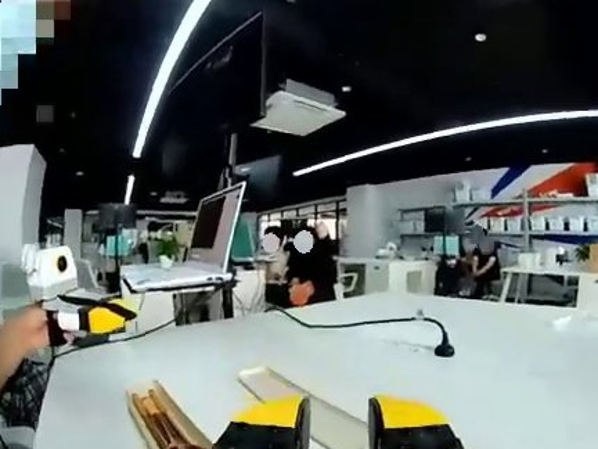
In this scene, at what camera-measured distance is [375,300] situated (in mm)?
976

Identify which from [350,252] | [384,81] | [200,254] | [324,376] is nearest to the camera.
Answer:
[324,376]

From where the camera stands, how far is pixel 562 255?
1.88 metres

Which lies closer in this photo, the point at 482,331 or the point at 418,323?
the point at 482,331

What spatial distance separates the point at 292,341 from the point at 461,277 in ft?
12.94

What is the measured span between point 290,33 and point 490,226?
13.747 ft

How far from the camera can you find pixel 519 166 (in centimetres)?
401.8

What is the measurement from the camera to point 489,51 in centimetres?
205.4

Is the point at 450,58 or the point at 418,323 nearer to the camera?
the point at 418,323

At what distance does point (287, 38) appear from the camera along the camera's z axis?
2.36 metres

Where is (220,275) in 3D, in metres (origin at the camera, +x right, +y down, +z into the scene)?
(-0.195, 0.120, 0.698)

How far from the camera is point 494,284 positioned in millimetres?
3469

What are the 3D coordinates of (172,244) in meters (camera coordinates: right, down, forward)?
(-1.520, 0.196, 3.262)

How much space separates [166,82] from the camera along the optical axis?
8.151ft

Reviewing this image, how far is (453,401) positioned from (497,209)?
199.15 inches

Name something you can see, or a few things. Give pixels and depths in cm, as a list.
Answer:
- lid (334, 427): 24.2 cm
- plug (445, 347): 40.8 cm
- laptop (200, 250): 88.8 cm
- case (165, 426): 22.5 cm

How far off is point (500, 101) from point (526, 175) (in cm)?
189.4

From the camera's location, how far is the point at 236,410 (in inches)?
11.05
